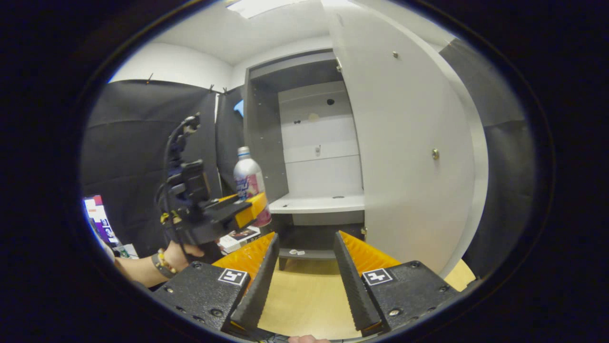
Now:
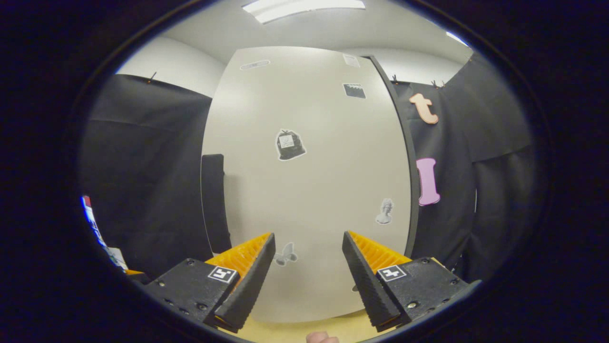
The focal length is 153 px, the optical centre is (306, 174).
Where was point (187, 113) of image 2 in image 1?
[188, 104]
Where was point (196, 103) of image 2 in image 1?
[196, 94]
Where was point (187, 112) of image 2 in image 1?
[188, 103]
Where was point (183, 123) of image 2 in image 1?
[184, 114]
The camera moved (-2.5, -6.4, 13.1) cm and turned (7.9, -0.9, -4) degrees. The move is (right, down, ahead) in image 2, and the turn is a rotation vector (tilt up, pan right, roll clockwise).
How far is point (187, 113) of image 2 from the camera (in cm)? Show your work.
Same point in image 1: (188, 104)
Lens distortion: too large to triangulate
Depth ≈ 79.3 cm
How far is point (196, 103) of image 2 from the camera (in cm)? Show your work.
Same point in image 1: (196, 94)
Lens distortion: too large to triangulate
Depth ≈ 84.7 cm
